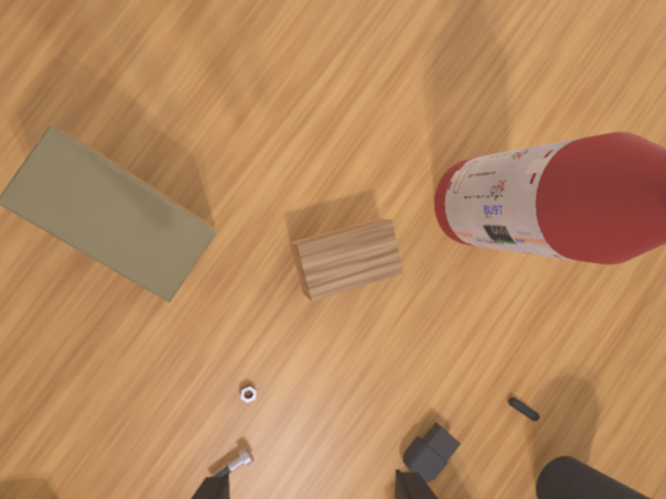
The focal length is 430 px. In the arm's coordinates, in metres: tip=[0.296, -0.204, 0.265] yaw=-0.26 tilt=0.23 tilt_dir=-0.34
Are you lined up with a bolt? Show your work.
Bolt: at (237, 462)
Going straight down, the gripper lands at: (254, 329)
Offset right in the image ≈ -0.015 m
Offset up in the image ≈ -0.088 m
Image right, in the arm's axes = (cos(yaw), sin(yaw)) = (cos(-0.26), sin(-0.26)) = (0.966, -0.257)
Image up, in the arm's axes = (-sin(yaw), cos(yaw)) = (0.257, 0.966)
Move = offset right × image right + offset up × image up = -0.015 × (0.966, -0.257) + (-0.088) × (0.257, 0.966) = (-0.037, -0.081) m
Goal = tip + move = (0.296, -0.204) + (-0.037, -0.081) = (0.259, -0.285) m
Distance to move = √((-0.037)² + (-0.081)²) = 0.089 m
Lined up (within 0.02 m)? 0.089 ≥ 0.02, so no
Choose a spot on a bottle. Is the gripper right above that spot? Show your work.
Bottle: at (564, 199)
Going straight down, the gripper lands at: (254, 329)
Offset right in the image ≈ 0.129 m
Offset up in the image ≈ 0.081 m
Image right, in the arm's axes = (cos(yaw), sin(yaw)) = (cos(-0.26), sin(-0.26)) = (0.966, -0.257)
Image up, in the arm's axes = (-sin(yaw), cos(yaw)) = (0.257, 0.966)
Move = offset right × image right + offset up × image up = 0.129 × (0.966, -0.257) + 0.081 × (0.257, 0.966) = (0.145, 0.045) m
Goal = tip + move = (0.296, -0.204) + (0.145, 0.045) = (0.441, -0.159) m
Distance to move = √(0.145² + 0.045²) = 0.152 m
Lined up (within 0.02 m)? 0.152 ≥ 0.02, so no
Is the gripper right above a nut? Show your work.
Nut: at (249, 397)
Going straight down, the gripper lands at: (254, 329)
Offset right in the image ≈ -0.004 m
Offset up in the image ≈ -0.046 m
Image right, in the arm's axes = (cos(yaw), sin(yaw)) = (cos(-0.26), sin(-0.26)) = (0.966, -0.257)
Image up, in the arm's axes = (-sin(yaw), cos(yaw)) = (0.257, 0.966)
Move = offset right × image right + offset up × image up = -0.004 × (0.966, -0.257) + (-0.046) × (0.257, 0.966) = (-0.016, -0.043) m
Goal = tip + move = (0.296, -0.204) + (-0.016, -0.043) = (0.280, -0.247) m
Distance to move = √((-0.016)² + (-0.043)²) = 0.046 m
Lined up (within 0.02 m)? 0.046 ≥ 0.02, so no
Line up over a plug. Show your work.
Plug: at (430, 453)
Going straight down, the gripper lands at: (254, 329)
Offset right in the image ≈ 0.123 m
Offset up in the image ≈ -0.099 m
Image right, in the arm's axes = (cos(yaw), sin(yaw)) = (cos(-0.26), sin(-0.26)) = (0.966, -0.257)
Image up, in the arm's axes = (-sin(yaw), cos(yaw)) = (0.257, 0.966)
Move = offset right × image right + offset up × image up = 0.123 × (0.966, -0.257) + (-0.099) × (0.257, 0.966) = (0.093, -0.127) m
Goal = tip + move = (0.296, -0.204) + (0.093, -0.127) = (0.389, -0.331) m
Distance to move = √(0.093² + (-0.127)²) = 0.157 m
Lined up before the move (within 0.02 m)? 0.157 ≥ 0.02, so no
